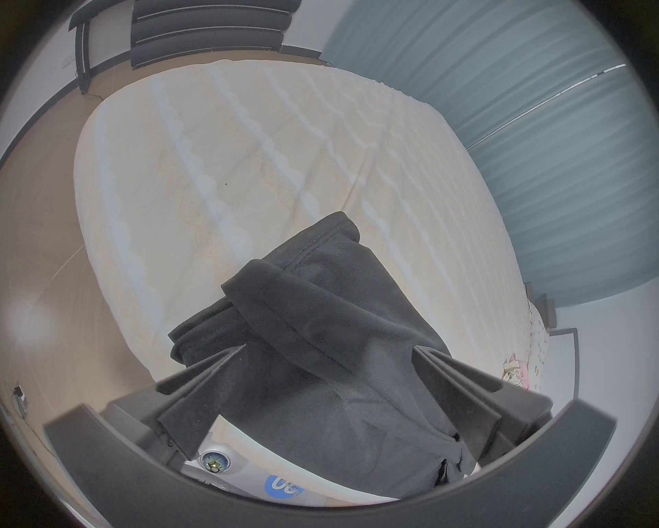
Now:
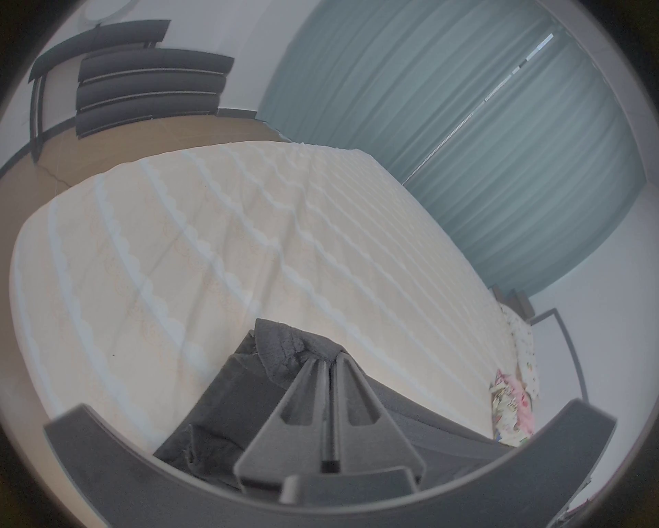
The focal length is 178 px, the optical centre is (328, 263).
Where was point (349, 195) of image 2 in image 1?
[423, 138]
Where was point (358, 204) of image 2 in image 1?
[431, 148]
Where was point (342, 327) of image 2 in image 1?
[418, 230]
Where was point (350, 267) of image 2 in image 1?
[425, 191]
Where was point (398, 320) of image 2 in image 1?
[456, 251]
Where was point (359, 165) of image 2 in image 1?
[430, 118]
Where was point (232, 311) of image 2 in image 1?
[341, 182]
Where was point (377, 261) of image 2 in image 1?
[444, 198]
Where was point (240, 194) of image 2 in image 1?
[340, 105]
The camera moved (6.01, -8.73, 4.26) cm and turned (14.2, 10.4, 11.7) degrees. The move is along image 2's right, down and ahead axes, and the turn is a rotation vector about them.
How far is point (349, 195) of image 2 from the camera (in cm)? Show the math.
Match in image 1: (423, 138)
Lens distortion: too large to triangulate
Depth ~ 45.7 cm
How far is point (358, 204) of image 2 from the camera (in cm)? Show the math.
Match in image 1: (431, 148)
Lens distortion: too large to triangulate
Depth ~ 45.9 cm
